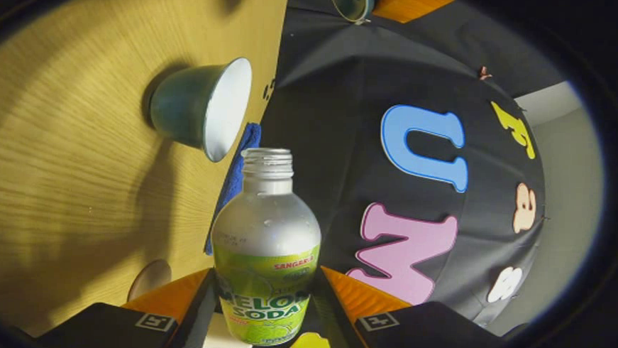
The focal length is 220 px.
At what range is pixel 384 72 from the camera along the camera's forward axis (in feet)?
1.896

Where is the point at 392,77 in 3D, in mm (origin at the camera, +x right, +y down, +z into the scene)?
(294, -362, 581)

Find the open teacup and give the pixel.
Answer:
(199, 108)

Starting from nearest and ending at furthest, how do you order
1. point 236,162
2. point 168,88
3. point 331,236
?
point 168,88
point 236,162
point 331,236

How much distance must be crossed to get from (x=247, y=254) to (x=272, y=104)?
660mm

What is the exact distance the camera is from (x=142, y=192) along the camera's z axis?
0.122 meters

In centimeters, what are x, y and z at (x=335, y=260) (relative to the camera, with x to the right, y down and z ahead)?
(7.7, 24.2, 50.3)

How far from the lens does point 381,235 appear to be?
0.521m

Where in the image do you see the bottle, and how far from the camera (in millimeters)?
(266,261), 97 millimeters

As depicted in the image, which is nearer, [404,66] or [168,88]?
[168,88]

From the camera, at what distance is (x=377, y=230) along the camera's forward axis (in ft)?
1.724

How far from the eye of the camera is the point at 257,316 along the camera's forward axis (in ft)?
0.330

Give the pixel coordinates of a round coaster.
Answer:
(149, 278)

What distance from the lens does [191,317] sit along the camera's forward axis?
0.062 meters

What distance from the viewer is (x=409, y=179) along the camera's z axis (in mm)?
569

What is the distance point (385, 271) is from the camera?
0.490 metres

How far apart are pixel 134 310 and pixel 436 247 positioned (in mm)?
675

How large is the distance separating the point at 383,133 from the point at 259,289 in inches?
23.65

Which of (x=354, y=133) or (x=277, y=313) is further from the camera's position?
(x=354, y=133)

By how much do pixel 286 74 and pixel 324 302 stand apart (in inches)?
28.65
